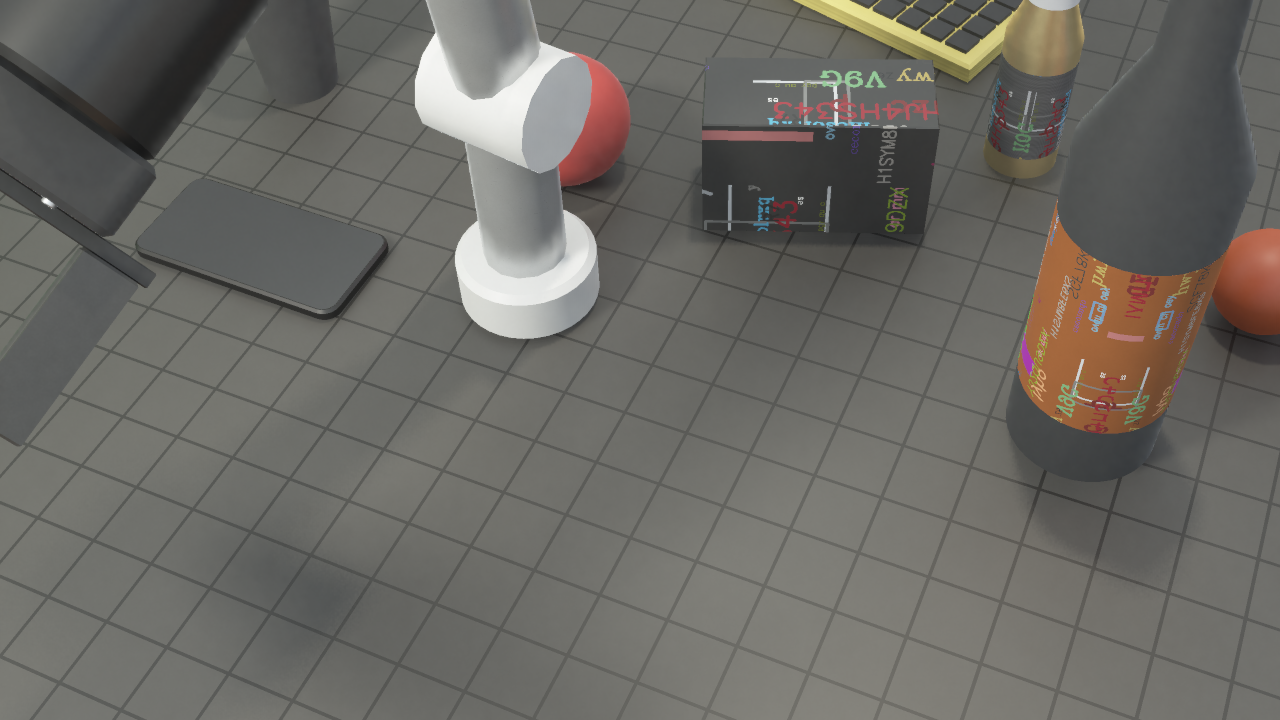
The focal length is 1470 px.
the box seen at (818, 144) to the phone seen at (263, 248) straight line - 12.8 inches
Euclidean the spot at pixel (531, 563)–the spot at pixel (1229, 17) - 15.6 inches
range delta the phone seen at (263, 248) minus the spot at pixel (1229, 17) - 12.0 inches
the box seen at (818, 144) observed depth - 31.9 inches
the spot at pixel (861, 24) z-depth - 38.4 inches
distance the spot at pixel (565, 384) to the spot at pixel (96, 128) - 14.5 inches
